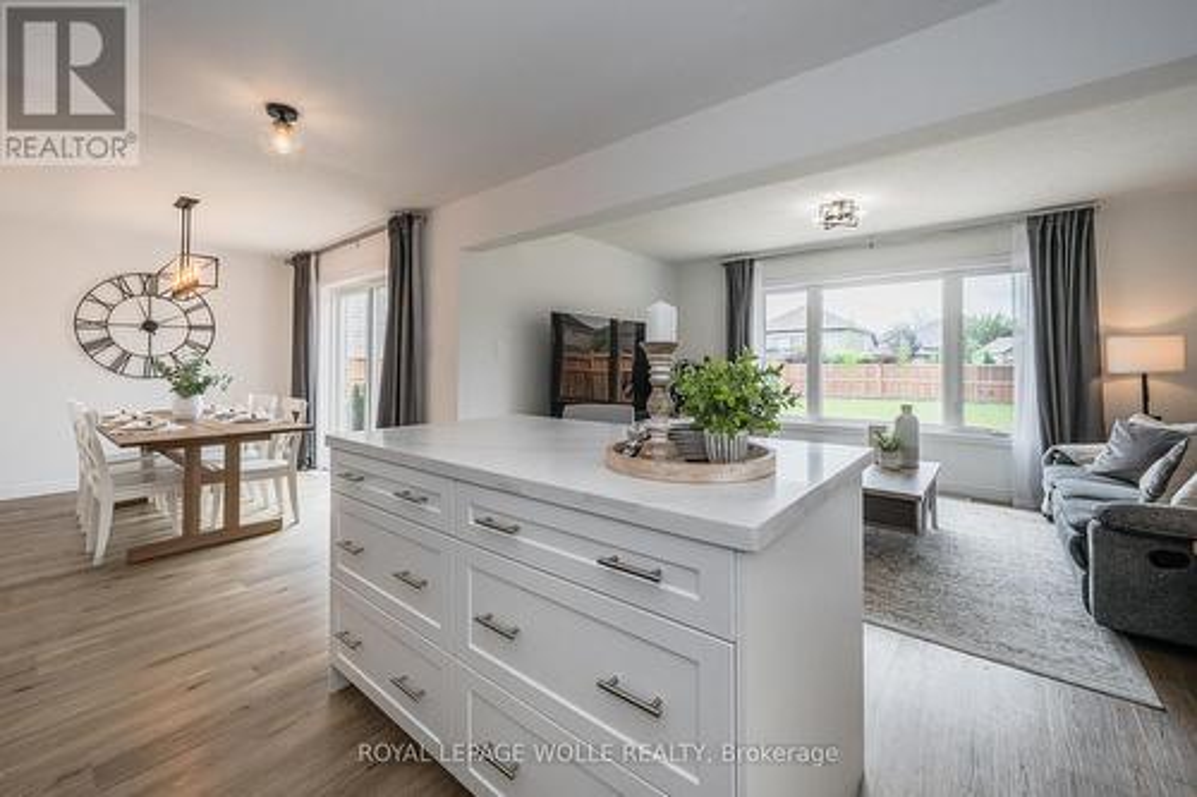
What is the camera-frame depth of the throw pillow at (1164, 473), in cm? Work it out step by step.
Opposite edges: (1144, 501), (1196, 448)
True size parallel to the image plane ≈ 37.0 cm
Size in the image = √((1196 − 1144)² + (501 − 448)²) = 74 px
Focal length ≈ 520 px
Depth = focal length × true size ÷ size in the image = 520 × 37.0 ÷ 74 = 260.0 cm
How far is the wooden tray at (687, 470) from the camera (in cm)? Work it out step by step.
Opposite edges: (605, 463), (775, 465)
True size parallel to the image plane ≈ 37.8 cm
Size in the image = √((775 − 605)² + (465 − 463)²) = 170 px
Depth = focal length × true size ÷ size in the image = 520 × 37.8 ÷ 170 = 115.6 cm
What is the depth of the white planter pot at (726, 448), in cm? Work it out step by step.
Opposite edges: (704, 447), (749, 447)
True size parallel to the image plane ≈ 10.5 cm
Size in the image = 749 − 704 = 45 px
Depth = focal length × true size ÷ size in the image = 520 × 10.5 ÷ 45 = 121.3 cm
